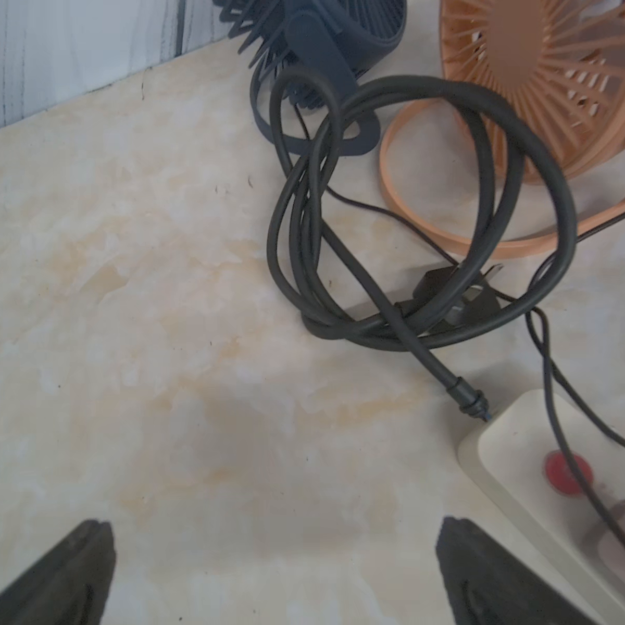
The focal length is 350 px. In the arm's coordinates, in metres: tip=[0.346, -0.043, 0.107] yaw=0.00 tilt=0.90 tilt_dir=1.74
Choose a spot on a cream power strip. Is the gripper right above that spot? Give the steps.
Cream power strip: pixel (512, 433)
Spot straight below the gripper: (304, 515)
Gap right in the picture ≈ 0.097 m
Gap up in the picture ≈ 0.031 m
Picture right, in the arm's axes = (cos(yaw), sin(yaw)) = (cos(0.00), sin(0.00)) = (1.000, 0.000)
Picture up, in the arm's axes = (-sin(yaw), cos(yaw)) = (0.000, 1.000)
Move = gap right × picture right + gap up × picture up = 0.097 × (1.000, 0.000) + 0.031 × (0.000, 1.000) = (0.097, 0.031) m
Target = tip + move = (0.346, -0.043) + (0.097, 0.031) = (0.443, -0.012) m
Distance to move = √(0.097² + 0.031²) = 0.102 m
Lined up (within 0.02 m)? 0.102 ≥ 0.02, so no
